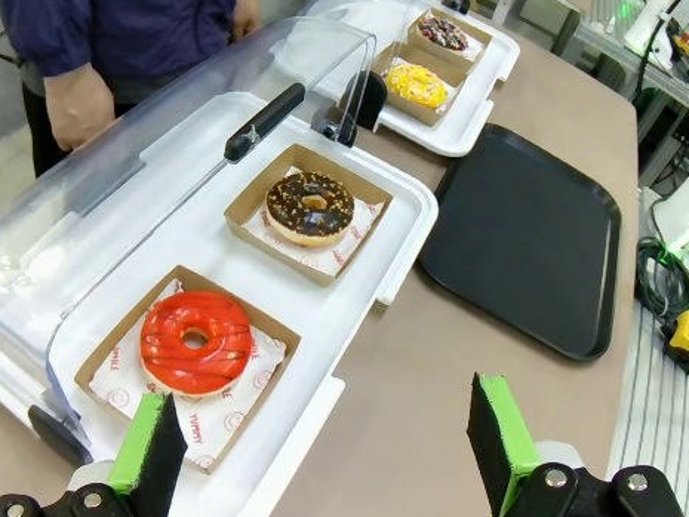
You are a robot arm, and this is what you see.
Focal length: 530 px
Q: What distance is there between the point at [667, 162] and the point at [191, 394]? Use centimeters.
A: Looks like 269 cm.
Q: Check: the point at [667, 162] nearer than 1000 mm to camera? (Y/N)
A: N
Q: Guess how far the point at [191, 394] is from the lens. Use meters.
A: Around 0.40 m.
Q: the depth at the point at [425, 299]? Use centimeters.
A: Close to 56 cm.
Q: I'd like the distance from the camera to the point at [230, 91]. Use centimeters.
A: Roughly 48 cm.
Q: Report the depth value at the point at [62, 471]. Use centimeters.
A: About 36 cm.
